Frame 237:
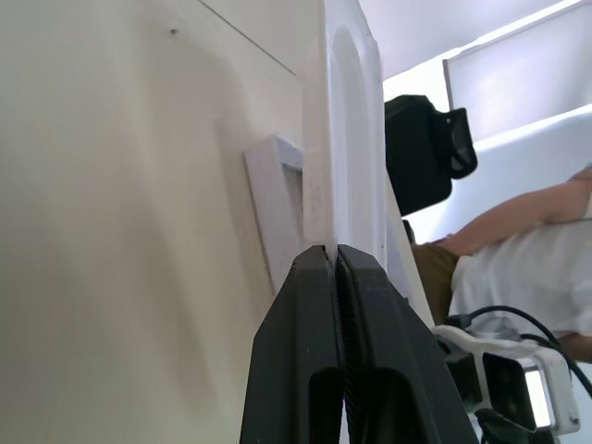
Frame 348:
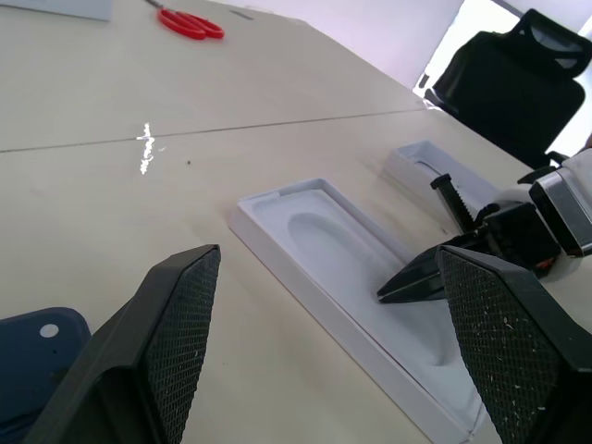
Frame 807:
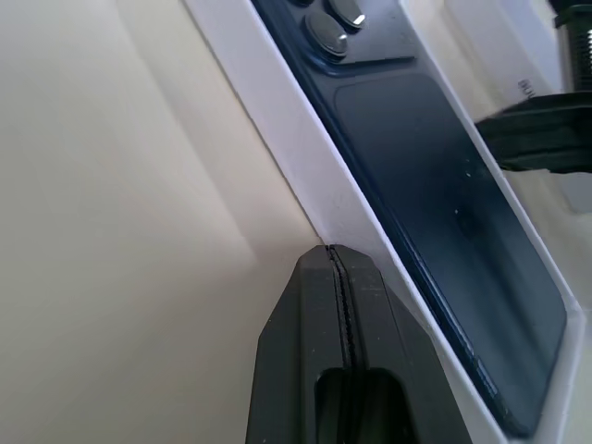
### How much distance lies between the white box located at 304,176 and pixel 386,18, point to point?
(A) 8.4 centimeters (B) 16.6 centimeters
(A)

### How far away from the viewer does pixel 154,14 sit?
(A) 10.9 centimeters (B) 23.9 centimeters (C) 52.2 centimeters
(A)

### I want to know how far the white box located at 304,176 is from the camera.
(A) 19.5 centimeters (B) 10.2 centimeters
(B)

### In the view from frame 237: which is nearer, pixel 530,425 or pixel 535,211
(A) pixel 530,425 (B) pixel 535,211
(A)

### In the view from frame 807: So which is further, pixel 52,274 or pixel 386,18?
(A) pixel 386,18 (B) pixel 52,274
(A)

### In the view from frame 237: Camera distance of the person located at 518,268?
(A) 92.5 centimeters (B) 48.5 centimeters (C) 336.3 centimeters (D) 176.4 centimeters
(A)

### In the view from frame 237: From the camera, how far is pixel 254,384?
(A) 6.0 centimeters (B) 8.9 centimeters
(A)

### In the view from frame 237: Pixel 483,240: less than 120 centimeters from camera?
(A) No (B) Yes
(B)

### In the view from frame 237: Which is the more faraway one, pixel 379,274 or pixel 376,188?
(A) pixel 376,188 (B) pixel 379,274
(A)

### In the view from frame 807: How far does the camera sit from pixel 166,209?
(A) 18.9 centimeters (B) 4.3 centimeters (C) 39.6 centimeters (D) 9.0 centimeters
(D)

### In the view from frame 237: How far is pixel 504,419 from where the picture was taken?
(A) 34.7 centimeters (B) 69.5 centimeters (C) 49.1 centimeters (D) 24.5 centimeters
(D)

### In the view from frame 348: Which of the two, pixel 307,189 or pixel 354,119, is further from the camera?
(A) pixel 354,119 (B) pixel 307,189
(A)

